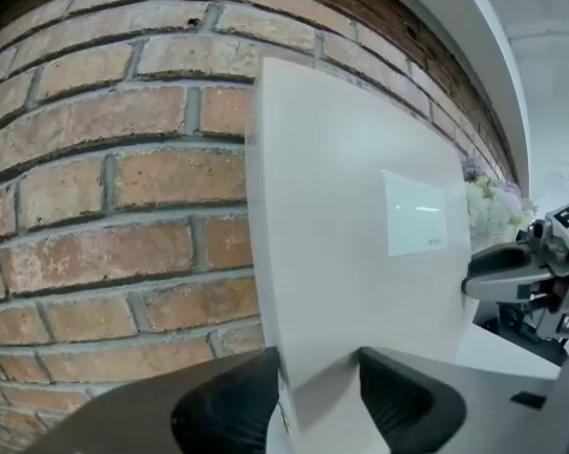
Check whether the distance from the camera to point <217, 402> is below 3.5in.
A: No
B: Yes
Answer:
B
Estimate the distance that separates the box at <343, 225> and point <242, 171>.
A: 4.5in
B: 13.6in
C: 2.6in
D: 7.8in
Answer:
A
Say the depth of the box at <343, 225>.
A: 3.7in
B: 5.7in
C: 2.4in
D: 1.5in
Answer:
A
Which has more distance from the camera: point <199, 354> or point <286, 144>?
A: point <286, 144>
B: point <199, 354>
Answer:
B
